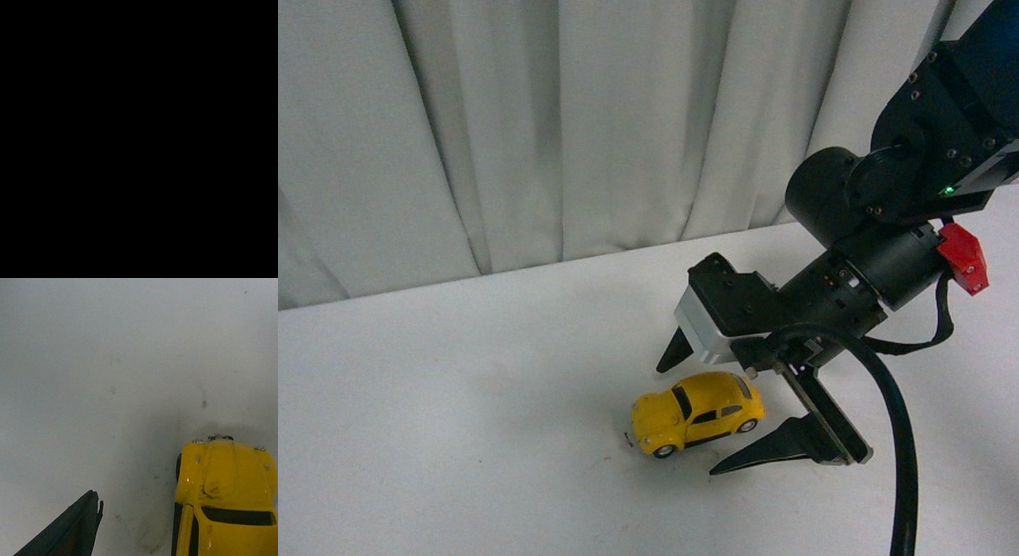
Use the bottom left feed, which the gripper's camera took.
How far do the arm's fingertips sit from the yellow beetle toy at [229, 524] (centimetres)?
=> 1.6 cm
